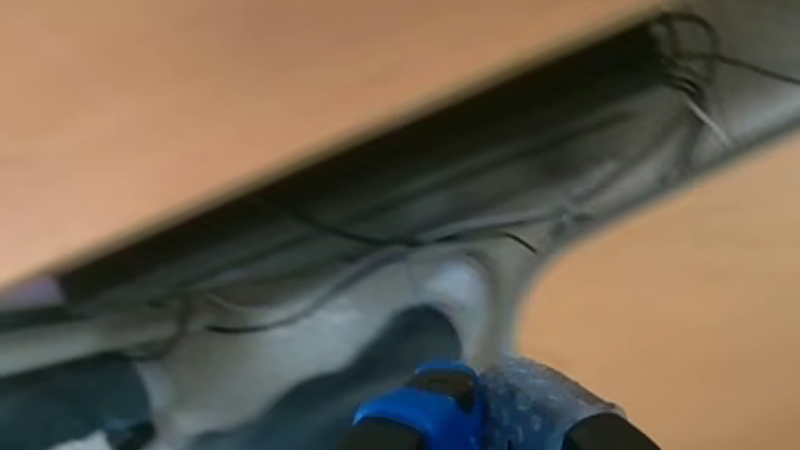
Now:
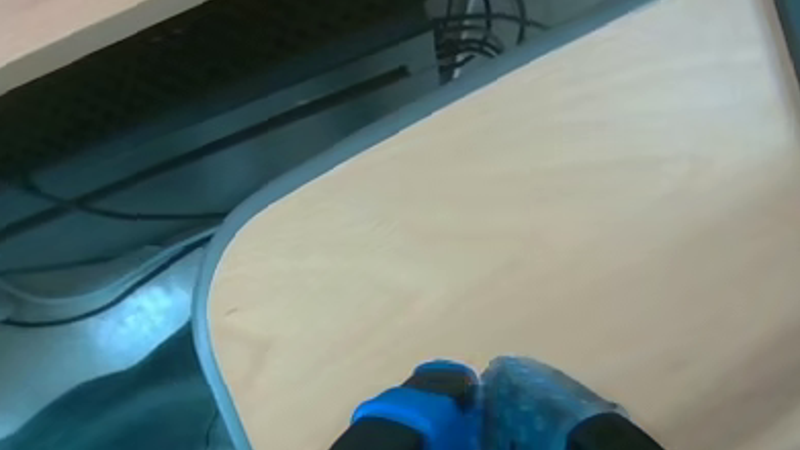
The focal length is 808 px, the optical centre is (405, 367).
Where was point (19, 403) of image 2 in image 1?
[216, 402]
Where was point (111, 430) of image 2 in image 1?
[333, 429]
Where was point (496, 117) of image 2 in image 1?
[775, 175]
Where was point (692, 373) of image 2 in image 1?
out of view
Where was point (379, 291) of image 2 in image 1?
[662, 320]
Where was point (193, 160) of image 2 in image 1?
[430, 192]
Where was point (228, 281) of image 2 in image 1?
[532, 308]
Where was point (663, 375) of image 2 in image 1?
out of view
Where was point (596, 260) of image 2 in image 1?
out of view
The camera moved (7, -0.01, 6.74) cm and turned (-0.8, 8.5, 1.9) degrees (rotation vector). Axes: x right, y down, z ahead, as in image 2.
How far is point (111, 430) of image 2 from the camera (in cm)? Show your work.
In image 1: (333, 429)
Lens distortion: small
Corrected for the turn = (333, 429) rotated by (0.8, -8.5, -1.9) degrees = (212, 423)
Disparity in x = 212 - 111 = 101 px
Pixels from centre = 212 - 405 = -193 px
Depth = (focal length * move right - pixels from centre * move ahead) / disparity = (808 * 7 - (-193) * 6.74) / 101 = (5656 - (-1300.82)) / 101 = 6956.82 / 101 = 68.9 cm
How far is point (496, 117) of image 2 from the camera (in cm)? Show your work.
In image 1: (775, 175)
Lens distortion: small
Corrected for the turn = (775, 175) rotated by (0.8, -8.5, -1.9) degrees = (633, 164)
Disparity in x = 633 - 496 = 137 px
Pixels from centre = 633 - 405 = 228 px
Depth = (focal length * move right - pixels from centre * move ahead) / disparity = (808 * 7 - 228 * 6.74) / 137 = (5656 - 1536.72) / 137 = 4119.28 / 137 = 30.1 cm
